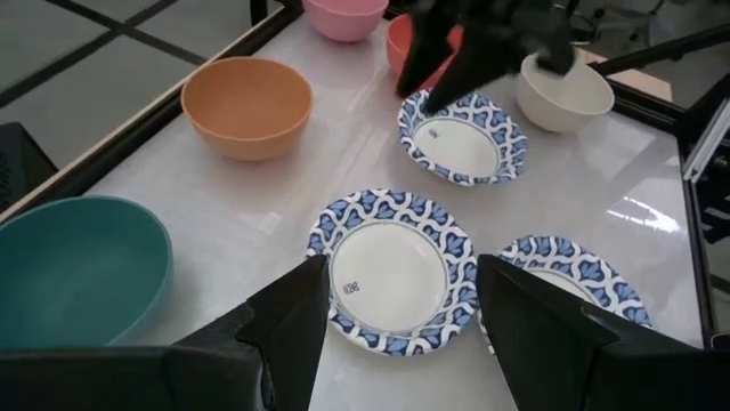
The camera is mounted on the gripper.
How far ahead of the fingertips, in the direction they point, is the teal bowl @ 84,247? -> 21.8 cm
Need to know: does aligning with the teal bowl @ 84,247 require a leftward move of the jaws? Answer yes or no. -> Yes
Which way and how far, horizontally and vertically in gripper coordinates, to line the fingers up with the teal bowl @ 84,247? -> Left: 28.1 cm and down: 9.8 cm
